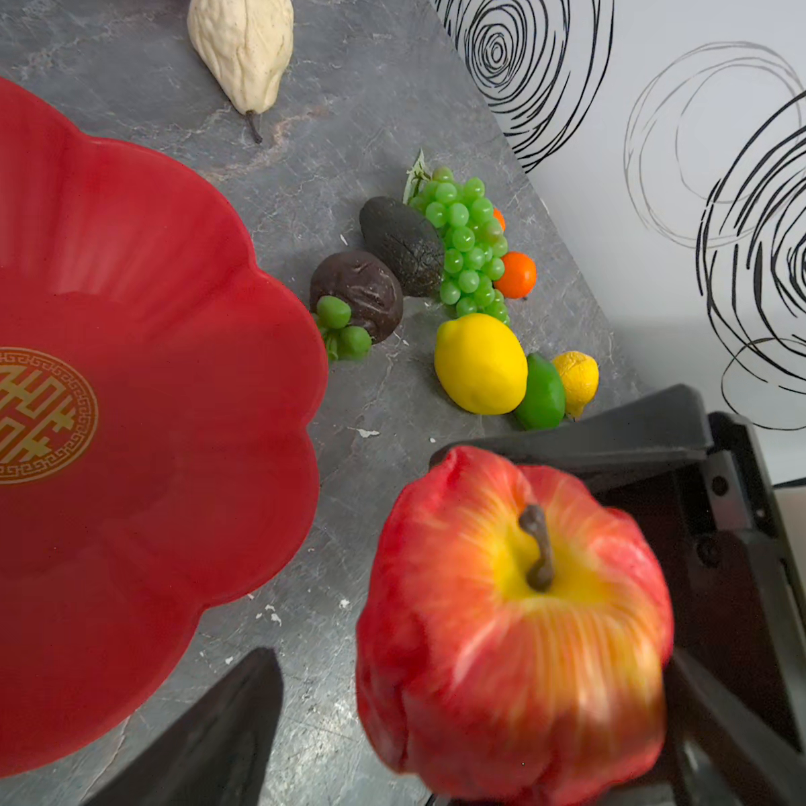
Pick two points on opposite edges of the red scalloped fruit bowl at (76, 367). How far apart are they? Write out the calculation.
Real span ≈ 24.1 cm
Edge pixels: (77, 129), (77, 748)
Span in the image = 748 - 129 = 619 px
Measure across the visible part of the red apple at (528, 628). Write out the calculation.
Real span ≈ 5.8 cm
Edge pixels: (362, 613), (671, 642)
Span in the image = sqrt((671 - 362)^2 + (642 - 613)^2) = 310 px
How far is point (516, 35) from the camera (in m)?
0.60
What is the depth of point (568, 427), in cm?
12.2
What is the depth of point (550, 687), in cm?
7.3
